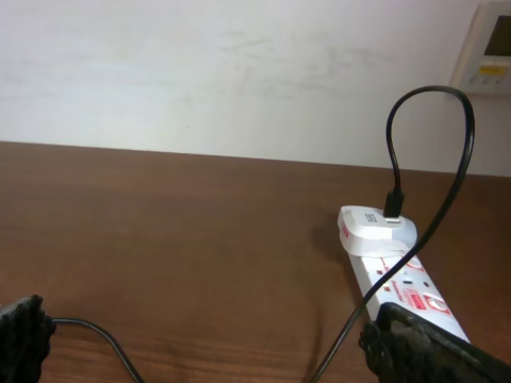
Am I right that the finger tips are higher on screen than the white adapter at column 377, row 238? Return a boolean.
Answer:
false
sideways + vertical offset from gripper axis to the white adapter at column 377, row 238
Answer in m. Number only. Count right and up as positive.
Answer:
0.162, -0.114
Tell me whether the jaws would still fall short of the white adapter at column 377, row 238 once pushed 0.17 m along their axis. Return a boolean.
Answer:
true
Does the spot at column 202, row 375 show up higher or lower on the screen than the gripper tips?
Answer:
lower
